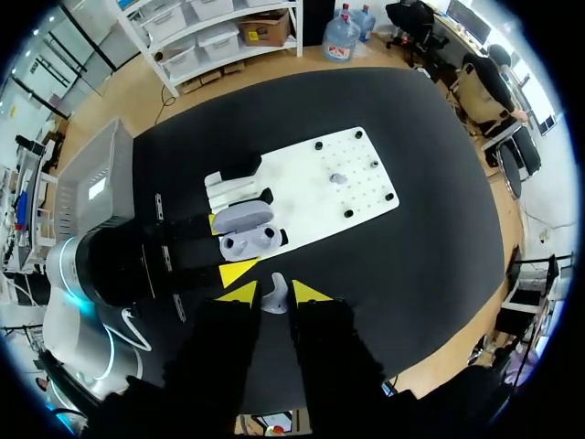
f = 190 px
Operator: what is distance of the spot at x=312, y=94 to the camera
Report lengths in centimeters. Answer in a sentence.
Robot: The camera is separated from the spot at x=312, y=94 by 33.3 cm.
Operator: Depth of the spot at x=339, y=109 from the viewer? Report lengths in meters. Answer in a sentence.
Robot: Measured from the camera, the spot at x=339, y=109 is 0.323 m away.
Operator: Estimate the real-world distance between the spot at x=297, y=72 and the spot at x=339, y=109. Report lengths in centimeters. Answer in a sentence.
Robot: Measured point to point, the spot at x=297, y=72 and the spot at x=339, y=109 are 131.8 cm apart.
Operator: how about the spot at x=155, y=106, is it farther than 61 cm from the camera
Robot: Yep.
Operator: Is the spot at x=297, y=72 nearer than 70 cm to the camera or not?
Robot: Nope.
